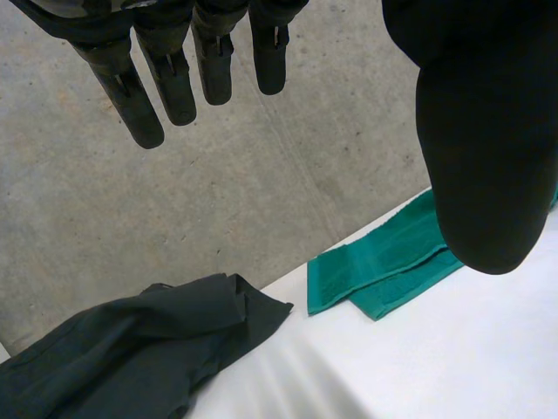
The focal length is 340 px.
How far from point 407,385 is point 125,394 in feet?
0.858

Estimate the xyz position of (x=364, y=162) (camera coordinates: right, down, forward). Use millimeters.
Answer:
(167, -98, 679)

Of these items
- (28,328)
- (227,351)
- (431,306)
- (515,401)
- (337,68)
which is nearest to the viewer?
(515,401)

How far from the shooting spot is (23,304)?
544 mm

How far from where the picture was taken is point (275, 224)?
64.0 cm

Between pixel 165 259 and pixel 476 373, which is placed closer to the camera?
pixel 476 373

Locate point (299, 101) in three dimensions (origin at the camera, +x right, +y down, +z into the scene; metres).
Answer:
(0.037, -0.209, 0.644)

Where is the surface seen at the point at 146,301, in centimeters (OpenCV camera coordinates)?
(-14.1, 9.4, 35.9)

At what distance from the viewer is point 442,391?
9.02 inches

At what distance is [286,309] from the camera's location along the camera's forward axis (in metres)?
0.454

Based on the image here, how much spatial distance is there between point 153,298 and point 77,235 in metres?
0.287

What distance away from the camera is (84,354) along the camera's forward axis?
0.336m

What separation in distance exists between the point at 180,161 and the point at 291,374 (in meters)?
0.408

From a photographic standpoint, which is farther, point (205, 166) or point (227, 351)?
point (205, 166)

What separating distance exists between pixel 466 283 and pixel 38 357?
0.425m

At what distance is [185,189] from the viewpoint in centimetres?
59.9

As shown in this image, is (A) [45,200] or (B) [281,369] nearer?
(B) [281,369]

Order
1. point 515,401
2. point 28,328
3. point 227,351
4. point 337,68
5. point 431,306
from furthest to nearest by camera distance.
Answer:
point 337,68 > point 28,328 > point 227,351 > point 431,306 > point 515,401

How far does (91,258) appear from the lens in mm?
566

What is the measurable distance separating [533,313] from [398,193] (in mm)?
465

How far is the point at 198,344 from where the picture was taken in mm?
372

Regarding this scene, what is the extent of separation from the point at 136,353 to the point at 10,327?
1.082ft

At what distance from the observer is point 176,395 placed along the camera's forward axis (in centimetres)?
33.5
